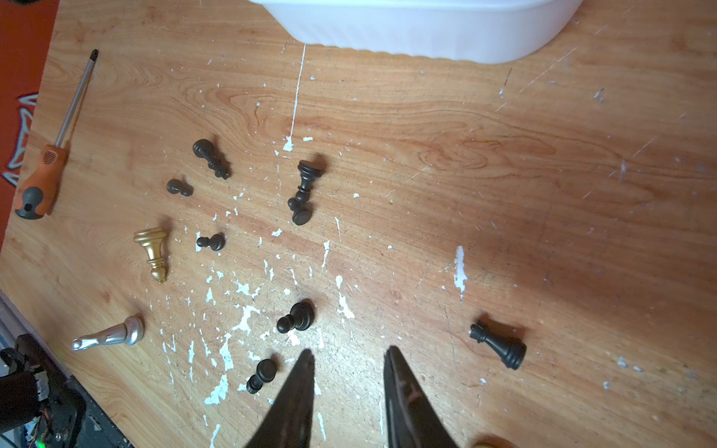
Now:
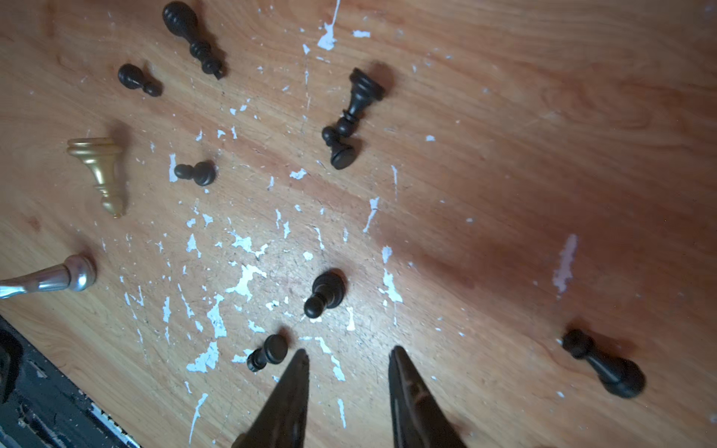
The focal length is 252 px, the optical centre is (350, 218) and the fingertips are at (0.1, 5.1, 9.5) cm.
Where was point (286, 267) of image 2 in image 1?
[273, 303]
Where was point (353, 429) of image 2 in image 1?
[332, 441]
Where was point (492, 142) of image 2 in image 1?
[394, 191]
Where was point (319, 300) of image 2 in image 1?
[288, 319]
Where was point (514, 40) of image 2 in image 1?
[395, 128]
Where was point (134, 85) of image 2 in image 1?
[176, 191]
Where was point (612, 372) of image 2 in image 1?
[503, 348]
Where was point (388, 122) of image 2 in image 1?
[329, 189]
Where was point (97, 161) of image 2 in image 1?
[150, 243]
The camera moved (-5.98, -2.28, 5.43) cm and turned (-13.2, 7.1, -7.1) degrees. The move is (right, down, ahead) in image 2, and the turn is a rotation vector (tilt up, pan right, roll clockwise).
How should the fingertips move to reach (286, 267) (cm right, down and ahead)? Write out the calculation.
In image 1: (273, 303)
Lens distortion: small
Without the rotation = (273, 303) rotated by (13.2, -7.1, 7.1) degrees = (235, 233)
Parallax in x = 235 - 286 = -51 px
Pixels from centre = 235 - 350 = -115 px
Depth = (focal length · move right - pixels from centre · move ahead) / parallax = (252 · (-5.98) - (-115) · 5.43) / (-51) = (-1506.96 - (-624.45)) / (-51) = -882.51 / (-51) = 17.3 cm
Right of the camera ≈ -4.5 cm
Down from the camera ≈ 3.2 cm
Offset = (right, down, depth) - fingertips = (-4.5, 3.2, 17.3) - (0.1, 5.1, 9.5) = (-4.6, -1.9, 7.8) cm
Between the fingers? no
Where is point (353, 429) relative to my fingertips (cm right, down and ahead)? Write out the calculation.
In image 1: (332, 441)
Lens distortion: small
Without the rotation = (332, 441) rotated by (13.2, -7.1, 7.1) degrees = (285, 352)
Parallax in y = 352 - 429 = -77 px
Pixels from centre = 352 - 218 = 134 px
Depth = (focal length · move down - pixels from centre · move ahead) / parallax = (252 · (-2.28) - 134 · 5.43) / (-77) = (-574.56 - 727.62) / (-77) = -1302.18 / (-77) = 16.9 cm
Right of the camera ≈ 0.2 cm
Down from the camera ≈ 13.2 cm
Offset = (right, down, depth) - fingertips = (0.2, 13.2, 16.9) - (0.1, 5.1, 9.5) = (0.1, 8.1, 7.4) cm
Between the fingers? no
